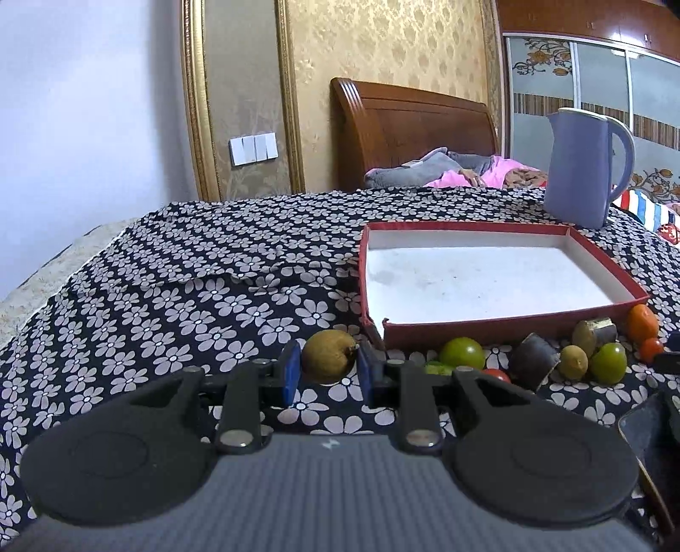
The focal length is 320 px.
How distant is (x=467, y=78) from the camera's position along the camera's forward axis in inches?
75.93

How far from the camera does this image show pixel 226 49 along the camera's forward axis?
2.556ft

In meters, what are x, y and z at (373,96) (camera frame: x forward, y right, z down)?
(1.245, 0.193, -0.775)

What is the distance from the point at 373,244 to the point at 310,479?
34.8 centimetres

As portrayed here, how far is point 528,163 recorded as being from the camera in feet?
9.443

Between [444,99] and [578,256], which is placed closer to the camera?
[578,256]

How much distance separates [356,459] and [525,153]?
12.439 ft

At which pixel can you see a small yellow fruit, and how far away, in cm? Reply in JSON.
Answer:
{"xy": [573, 362], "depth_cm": 18.3}

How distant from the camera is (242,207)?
63.4 centimetres

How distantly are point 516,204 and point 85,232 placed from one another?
1.094 meters

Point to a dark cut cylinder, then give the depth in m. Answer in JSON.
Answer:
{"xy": [534, 361], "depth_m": 0.184}

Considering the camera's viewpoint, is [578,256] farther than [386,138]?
No

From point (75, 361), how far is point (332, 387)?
25.3 centimetres

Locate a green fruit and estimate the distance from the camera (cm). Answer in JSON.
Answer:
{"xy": [462, 353], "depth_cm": 19.6}

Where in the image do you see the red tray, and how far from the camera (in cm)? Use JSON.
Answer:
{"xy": [510, 327], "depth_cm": 21.4}

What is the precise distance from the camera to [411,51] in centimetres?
142.8

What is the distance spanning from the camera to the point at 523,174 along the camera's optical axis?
5.311 feet

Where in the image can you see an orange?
(643, 323)

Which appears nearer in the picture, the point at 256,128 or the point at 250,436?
the point at 250,436

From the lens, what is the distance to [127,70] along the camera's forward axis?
2.140 ft

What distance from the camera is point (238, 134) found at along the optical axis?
91.1cm

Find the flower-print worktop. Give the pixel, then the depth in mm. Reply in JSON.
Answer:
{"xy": [170, 297], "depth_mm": 332}

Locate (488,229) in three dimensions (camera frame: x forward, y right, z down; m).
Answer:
(0.375, 0.207, -0.054)
